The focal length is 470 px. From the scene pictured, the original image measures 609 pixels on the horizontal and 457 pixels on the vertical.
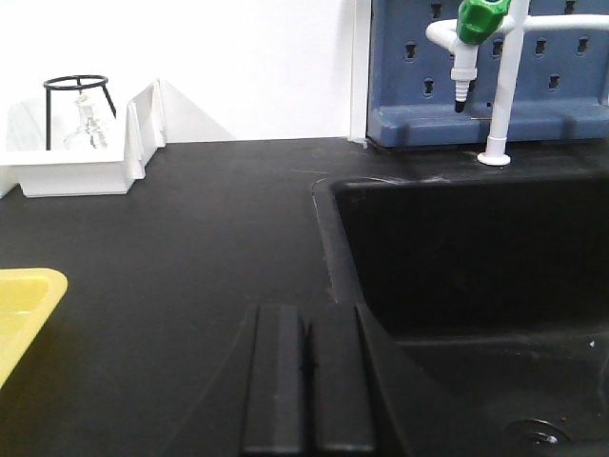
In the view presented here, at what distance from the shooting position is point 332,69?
0.782 m

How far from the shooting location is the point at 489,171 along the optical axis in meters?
0.671

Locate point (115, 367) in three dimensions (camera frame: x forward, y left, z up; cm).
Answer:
(34.6, 13.9, -11.3)

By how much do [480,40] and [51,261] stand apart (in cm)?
47.5

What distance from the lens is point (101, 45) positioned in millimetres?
741

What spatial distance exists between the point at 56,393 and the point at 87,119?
44.4 centimetres

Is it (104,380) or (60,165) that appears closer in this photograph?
(104,380)

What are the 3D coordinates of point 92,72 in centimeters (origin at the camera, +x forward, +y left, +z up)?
(75.9, 34.1, 22.6)

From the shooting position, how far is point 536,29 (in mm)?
618

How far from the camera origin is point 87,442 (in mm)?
290

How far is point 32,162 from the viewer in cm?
57.3

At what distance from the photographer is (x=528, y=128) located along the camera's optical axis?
2.406 feet

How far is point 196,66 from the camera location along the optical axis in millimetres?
765

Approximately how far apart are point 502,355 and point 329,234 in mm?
412

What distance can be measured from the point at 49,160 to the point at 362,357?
58.3cm

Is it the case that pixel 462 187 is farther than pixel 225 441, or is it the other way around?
pixel 462 187

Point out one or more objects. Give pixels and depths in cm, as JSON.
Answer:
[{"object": "black sink", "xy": [476, 258], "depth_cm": 70.3}, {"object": "green knob", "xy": [481, 19], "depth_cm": 42.3}]

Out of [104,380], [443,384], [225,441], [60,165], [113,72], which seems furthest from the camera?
[113,72]
